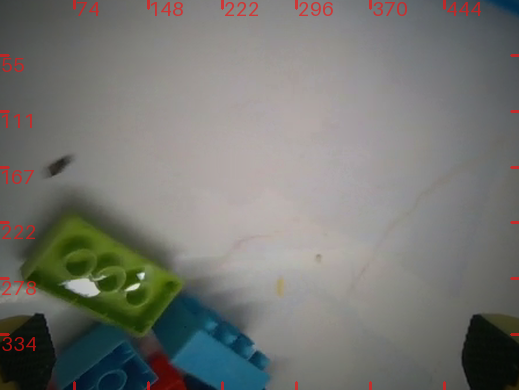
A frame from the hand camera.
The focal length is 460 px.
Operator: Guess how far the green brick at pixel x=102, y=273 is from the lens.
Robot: Roughly 19.1cm.
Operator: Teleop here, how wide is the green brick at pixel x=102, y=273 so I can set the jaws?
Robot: It's about 3.1cm across.
